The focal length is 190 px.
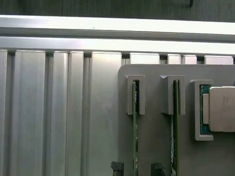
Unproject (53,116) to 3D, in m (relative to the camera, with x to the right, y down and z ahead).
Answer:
(-0.065, 0.029, 0.201)

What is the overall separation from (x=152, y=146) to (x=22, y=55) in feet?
0.53

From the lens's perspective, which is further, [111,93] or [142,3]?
[142,3]

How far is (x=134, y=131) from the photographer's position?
170 millimetres

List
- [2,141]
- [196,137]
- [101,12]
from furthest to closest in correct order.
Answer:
[101,12]
[2,141]
[196,137]

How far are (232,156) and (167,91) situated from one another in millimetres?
97

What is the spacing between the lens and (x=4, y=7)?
109.0 centimetres

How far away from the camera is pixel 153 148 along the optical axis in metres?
0.19

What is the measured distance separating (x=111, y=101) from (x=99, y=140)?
4.2cm

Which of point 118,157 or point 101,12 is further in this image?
point 101,12

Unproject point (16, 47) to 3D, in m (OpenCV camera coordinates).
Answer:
(-0.105, -0.042, 0.207)

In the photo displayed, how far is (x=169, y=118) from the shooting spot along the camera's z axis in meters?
0.19

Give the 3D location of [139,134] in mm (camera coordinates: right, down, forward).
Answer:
(22, 46, 190)

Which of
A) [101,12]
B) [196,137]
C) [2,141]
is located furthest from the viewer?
[101,12]

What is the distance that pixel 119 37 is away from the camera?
210 millimetres

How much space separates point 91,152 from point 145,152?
55mm

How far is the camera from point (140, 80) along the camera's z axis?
6.74 inches

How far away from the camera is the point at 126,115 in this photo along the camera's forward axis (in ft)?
0.64

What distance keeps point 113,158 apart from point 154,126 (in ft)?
0.17

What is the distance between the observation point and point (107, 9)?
108.2 centimetres

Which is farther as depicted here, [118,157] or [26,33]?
[26,33]

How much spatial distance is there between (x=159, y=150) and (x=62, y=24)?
16.4 centimetres

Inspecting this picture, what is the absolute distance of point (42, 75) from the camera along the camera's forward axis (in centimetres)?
20.3
